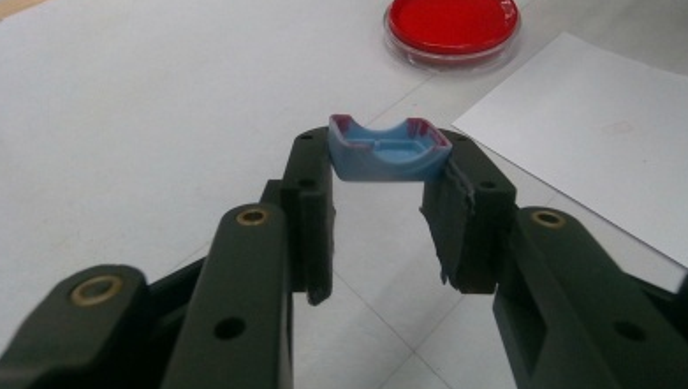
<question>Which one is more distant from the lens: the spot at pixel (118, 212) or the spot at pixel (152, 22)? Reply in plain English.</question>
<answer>I'd go with the spot at pixel (152, 22).</answer>
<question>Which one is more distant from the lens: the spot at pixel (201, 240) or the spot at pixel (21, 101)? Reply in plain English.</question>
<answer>I'd go with the spot at pixel (21, 101).</answer>
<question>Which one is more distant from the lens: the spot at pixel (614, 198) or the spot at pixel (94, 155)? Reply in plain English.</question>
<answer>I'd go with the spot at pixel (94, 155).</answer>
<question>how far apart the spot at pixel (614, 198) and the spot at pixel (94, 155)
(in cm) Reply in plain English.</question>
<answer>About 25.3 cm apart.</answer>
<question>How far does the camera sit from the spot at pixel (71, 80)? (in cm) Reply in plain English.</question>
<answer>The camera is 24.7 cm from the spot at pixel (71, 80).</answer>
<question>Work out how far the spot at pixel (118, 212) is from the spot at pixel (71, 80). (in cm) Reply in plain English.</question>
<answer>12.5 cm or so.</answer>
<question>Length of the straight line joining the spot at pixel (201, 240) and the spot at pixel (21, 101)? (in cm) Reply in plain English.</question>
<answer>Approximately 17.1 cm.</answer>
